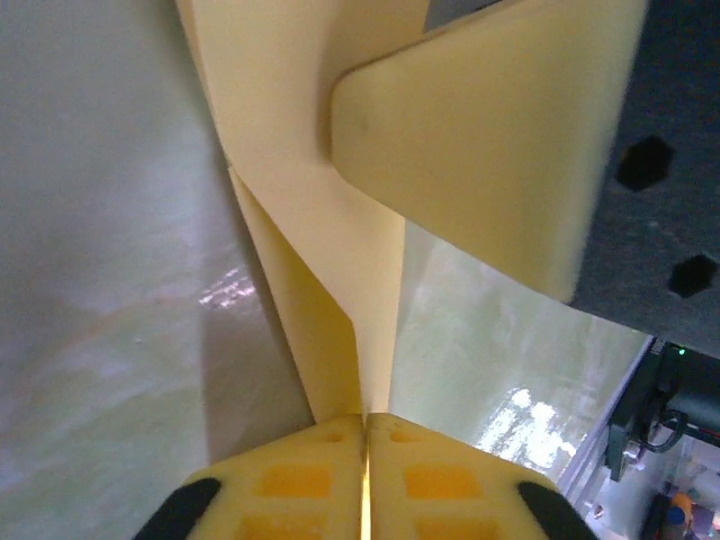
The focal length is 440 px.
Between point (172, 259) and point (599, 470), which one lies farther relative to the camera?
point (599, 470)

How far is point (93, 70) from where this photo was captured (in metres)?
0.05

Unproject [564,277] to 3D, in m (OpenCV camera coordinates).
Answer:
(0.025, 0.001, 0.054)

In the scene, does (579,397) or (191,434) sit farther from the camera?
(579,397)

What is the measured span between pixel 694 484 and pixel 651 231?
2.543ft

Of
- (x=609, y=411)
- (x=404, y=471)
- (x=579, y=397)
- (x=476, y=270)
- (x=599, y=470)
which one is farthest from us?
(x=599, y=470)

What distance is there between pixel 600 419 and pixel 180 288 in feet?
0.96

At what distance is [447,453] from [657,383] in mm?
340

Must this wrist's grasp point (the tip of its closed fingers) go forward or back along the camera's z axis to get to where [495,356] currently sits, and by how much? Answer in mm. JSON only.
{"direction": "forward", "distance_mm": 45}

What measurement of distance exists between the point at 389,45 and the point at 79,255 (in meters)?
0.06

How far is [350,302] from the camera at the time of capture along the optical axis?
8.2 cm

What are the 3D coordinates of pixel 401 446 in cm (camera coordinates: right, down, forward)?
(0.7, 3.0, 7.5)

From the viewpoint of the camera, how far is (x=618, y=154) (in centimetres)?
4.7

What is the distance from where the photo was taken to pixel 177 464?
0.219 feet

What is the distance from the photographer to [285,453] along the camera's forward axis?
7.3 centimetres

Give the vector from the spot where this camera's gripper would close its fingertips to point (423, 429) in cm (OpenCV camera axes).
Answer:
(1.1, 0.0, -1.4)

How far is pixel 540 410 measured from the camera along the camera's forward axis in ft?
0.60

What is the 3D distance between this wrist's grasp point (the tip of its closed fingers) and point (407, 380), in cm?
1.6

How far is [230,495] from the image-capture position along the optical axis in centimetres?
6.1

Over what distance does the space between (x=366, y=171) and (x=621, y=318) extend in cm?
4.0

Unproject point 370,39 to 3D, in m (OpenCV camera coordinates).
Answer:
(0.002, -0.036, 0.069)

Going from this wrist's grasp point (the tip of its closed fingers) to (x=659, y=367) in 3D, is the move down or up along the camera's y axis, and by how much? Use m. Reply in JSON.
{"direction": "down", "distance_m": 0.045}

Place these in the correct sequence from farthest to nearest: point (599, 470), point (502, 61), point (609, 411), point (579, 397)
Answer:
1. point (599, 470)
2. point (609, 411)
3. point (579, 397)
4. point (502, 61)

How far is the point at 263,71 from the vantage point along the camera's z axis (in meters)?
0.06

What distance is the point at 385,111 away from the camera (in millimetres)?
60

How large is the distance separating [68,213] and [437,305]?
8.0cm

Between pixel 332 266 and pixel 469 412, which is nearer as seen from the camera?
pixel 332 266
